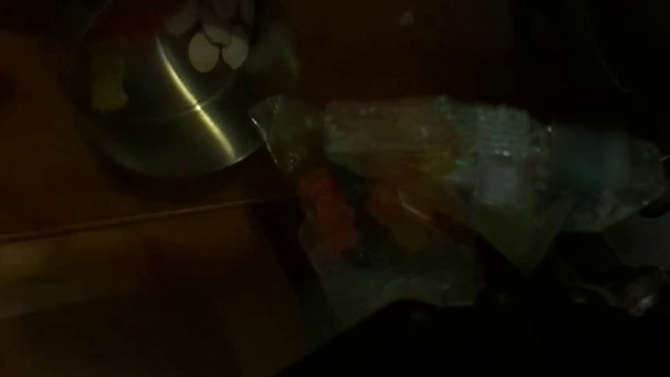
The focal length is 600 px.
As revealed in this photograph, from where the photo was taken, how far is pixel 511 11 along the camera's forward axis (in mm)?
333

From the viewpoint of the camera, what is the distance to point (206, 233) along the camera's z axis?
0.33 metres

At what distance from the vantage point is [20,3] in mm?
220

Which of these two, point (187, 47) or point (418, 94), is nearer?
point (187, 47)

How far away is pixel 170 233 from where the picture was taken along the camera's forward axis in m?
0.33

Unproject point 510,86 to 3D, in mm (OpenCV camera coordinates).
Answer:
(114, -66, 380)

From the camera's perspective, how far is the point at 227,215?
34.3cm

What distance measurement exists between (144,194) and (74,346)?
7.6 cm

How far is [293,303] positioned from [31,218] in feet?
0.42

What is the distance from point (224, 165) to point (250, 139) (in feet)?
0.05

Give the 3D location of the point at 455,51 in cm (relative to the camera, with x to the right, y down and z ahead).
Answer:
(6.8, -7.7, 33.3)

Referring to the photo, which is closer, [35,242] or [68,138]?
[68,138]

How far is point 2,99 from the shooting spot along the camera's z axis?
0.24 metres

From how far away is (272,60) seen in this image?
25.8cm

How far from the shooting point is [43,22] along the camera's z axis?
22.8 centimetres

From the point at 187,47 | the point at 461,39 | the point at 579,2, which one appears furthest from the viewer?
the point at 461,39

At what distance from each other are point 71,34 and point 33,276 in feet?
0.45

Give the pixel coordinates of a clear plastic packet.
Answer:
(430, 141)
